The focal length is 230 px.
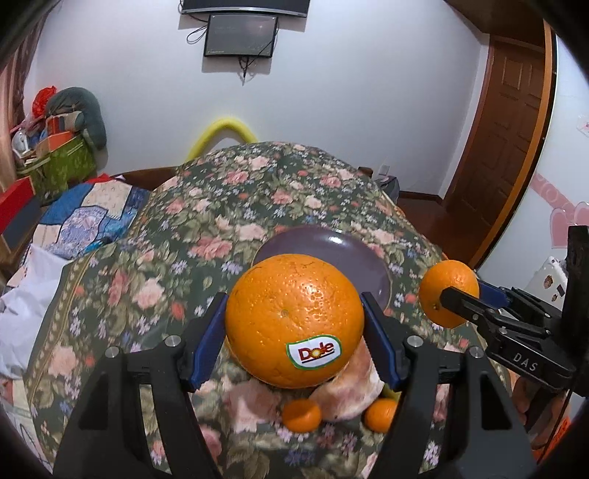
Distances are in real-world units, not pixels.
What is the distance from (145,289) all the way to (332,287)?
244 mm

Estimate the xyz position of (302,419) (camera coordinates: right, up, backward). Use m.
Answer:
(0.006, -0.150, -0.143)

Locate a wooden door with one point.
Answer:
[507, 129]

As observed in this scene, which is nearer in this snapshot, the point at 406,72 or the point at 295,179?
the point at 295,179

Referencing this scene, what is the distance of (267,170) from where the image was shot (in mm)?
539

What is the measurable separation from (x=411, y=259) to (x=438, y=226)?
1740 mm

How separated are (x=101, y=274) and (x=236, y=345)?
31.9cm

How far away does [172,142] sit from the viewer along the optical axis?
121.3cm

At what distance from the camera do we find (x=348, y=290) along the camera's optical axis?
0.100m

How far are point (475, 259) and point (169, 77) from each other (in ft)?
7.165

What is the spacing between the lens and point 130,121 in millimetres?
1021

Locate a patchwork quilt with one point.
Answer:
(85, 213)

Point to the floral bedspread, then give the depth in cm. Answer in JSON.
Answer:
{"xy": [220, 206], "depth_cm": 40.9}

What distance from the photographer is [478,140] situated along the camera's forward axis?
1437mm

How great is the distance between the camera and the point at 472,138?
1502 millimetres

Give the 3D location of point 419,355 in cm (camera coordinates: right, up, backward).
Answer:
(4.3, -4.0, -6.1)

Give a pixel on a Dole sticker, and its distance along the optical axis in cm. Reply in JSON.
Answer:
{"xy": [314, 352], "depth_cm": 8.2}

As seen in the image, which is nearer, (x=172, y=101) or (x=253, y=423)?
(x=253, y=423)

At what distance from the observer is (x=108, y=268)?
0.260 metres

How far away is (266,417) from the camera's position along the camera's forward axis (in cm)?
15.3

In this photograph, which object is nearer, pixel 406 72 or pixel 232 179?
pixel 232 179
